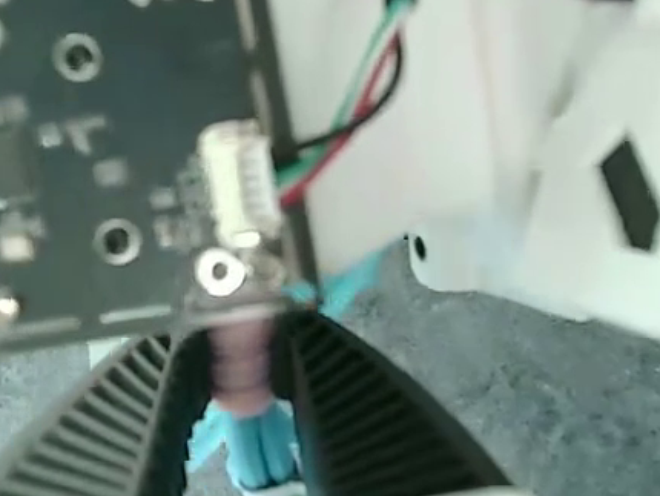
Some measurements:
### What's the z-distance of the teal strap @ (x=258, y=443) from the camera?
13.1 centimetres

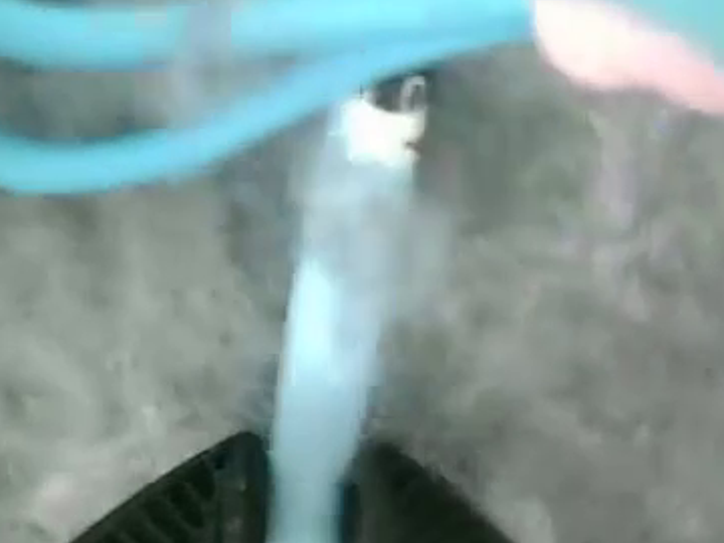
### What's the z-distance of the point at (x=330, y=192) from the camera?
10.9 centimetres

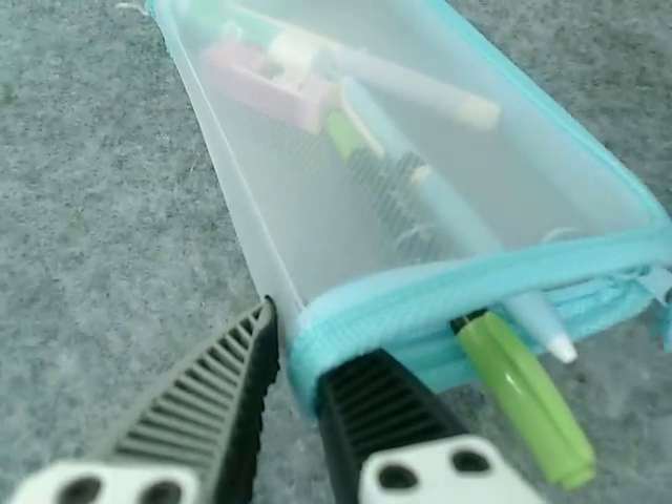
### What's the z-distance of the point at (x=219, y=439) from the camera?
8.2 centimetres

